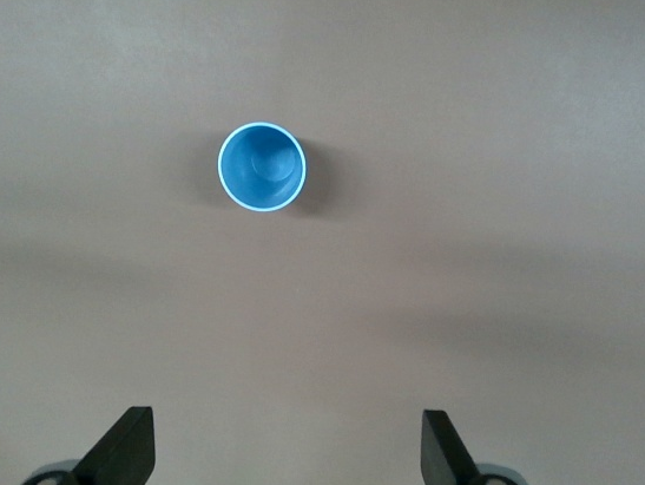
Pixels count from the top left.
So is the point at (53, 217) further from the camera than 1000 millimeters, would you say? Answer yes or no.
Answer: no
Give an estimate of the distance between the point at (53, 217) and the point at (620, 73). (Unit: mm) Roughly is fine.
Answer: 642
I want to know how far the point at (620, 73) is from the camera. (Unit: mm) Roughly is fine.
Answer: 475
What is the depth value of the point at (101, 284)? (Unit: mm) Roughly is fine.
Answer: 543
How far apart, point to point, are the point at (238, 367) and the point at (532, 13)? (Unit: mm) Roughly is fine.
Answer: 510
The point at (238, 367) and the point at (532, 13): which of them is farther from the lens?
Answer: point at (238, 367)
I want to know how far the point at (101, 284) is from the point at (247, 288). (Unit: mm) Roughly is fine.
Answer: 175
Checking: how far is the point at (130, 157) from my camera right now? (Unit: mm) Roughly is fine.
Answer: 508
